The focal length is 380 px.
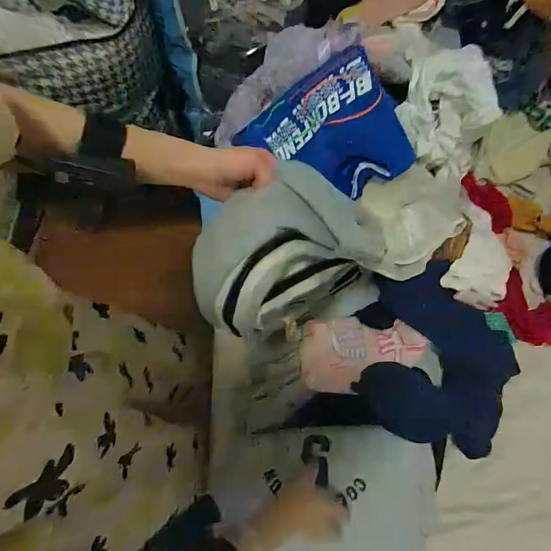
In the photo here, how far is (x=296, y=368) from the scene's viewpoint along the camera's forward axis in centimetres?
73.4

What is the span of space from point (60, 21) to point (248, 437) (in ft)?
2.742

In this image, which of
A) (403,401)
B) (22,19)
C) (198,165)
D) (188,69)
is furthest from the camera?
(188,69)

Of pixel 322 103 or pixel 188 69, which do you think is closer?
pixel 322 103

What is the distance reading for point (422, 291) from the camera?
71.5cm

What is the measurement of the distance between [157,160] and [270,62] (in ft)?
1.584

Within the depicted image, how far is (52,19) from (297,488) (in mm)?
935

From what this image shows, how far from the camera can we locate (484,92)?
0.640 metres

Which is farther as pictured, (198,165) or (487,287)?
(487,287)

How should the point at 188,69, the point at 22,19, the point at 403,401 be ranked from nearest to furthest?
the point at 403,401 < the point at 22,19 < the point at 188,69

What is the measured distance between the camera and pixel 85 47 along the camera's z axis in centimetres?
70.4

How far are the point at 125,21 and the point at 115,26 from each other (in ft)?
0.070

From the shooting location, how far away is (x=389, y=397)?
2.126ft

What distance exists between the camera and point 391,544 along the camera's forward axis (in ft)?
2.287

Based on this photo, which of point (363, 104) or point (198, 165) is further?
point (363, 104)

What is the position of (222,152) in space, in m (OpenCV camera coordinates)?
(-0.055, -0.138, 0.423)

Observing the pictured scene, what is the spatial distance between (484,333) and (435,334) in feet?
0.300

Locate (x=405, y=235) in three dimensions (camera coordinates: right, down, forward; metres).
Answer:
(0.249, -0.077, 0.687)

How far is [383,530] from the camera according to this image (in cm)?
70.4

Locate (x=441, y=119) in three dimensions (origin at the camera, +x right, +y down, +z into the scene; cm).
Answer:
(34.1, -31.8, 71.3)

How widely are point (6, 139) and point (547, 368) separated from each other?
2.937 ft

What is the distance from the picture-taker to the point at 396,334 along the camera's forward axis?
714mm

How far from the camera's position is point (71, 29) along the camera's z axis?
0.738m
